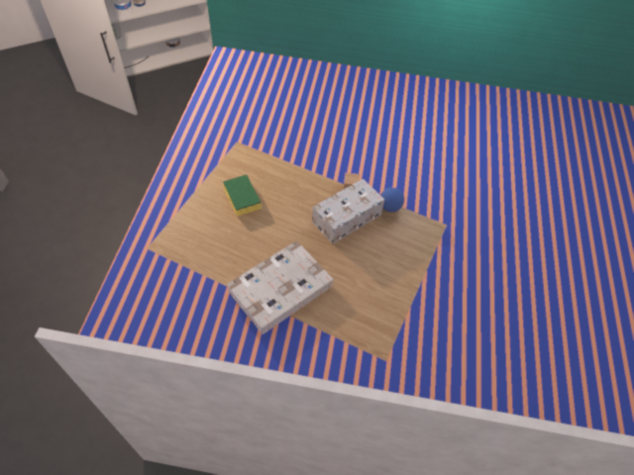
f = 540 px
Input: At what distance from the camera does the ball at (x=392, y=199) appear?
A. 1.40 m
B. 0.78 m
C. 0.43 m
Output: A
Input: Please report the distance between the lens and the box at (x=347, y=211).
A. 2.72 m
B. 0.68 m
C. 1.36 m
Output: C
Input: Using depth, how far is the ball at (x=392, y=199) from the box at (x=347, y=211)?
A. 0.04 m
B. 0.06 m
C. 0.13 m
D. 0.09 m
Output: C
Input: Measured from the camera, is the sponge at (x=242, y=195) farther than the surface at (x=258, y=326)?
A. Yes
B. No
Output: A
